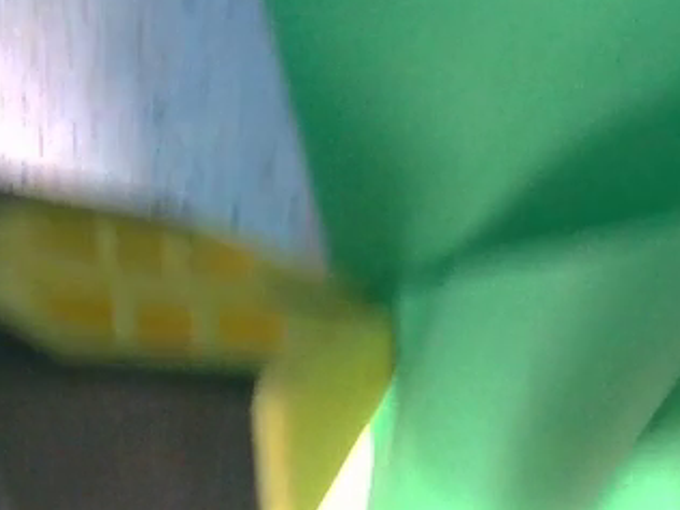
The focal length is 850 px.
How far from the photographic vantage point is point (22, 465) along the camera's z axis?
0.096 metres

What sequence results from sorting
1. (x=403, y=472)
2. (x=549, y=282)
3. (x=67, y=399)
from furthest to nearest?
1. (x=403, y=472)
2. (x=549, y=282)
3. (x=67, y=399)

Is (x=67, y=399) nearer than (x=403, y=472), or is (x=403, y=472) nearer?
(x=67, y=399)

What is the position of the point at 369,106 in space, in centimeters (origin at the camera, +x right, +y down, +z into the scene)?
(0.5, -2.3, 13.7)

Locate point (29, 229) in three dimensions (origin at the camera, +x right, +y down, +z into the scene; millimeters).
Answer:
(-43, -3, 122)

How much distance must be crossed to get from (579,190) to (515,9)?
2.6cm

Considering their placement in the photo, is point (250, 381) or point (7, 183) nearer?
point (250, 381)

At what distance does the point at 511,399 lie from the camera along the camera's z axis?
12.3cm

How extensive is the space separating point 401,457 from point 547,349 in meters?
0.039

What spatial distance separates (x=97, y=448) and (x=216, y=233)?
5.1 cm

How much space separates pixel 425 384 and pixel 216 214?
60 millimetres

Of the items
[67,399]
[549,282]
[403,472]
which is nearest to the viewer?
[67,399]

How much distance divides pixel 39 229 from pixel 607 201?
79 millimetres

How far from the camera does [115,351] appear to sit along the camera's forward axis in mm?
101

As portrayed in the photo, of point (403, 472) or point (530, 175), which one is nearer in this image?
point (530, 175)

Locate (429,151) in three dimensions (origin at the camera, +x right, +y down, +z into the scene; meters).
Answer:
(0.014, -0.015, 0.130)

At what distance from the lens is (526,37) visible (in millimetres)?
114

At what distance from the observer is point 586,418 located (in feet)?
0.381

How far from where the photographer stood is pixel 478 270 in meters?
0.125

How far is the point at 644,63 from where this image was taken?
10.3cm

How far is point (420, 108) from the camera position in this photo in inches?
5.10

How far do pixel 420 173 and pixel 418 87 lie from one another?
1.3 centimetres

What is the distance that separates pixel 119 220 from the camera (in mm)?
134
